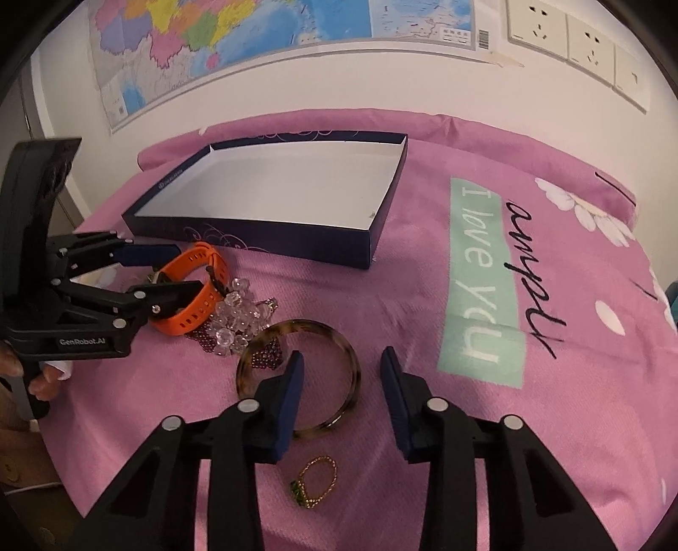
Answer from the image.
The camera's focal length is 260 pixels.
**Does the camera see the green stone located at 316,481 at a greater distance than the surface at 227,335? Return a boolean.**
false

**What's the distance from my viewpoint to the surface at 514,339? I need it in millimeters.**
Roughly 115mm.

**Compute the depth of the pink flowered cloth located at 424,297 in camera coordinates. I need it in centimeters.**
I'd estimate 14.8cm.

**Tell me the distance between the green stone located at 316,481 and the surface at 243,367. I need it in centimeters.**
Around 6.6cm, point to point.

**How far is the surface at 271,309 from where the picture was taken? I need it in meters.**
The depth is 0.152m.

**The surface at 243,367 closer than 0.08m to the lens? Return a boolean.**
false

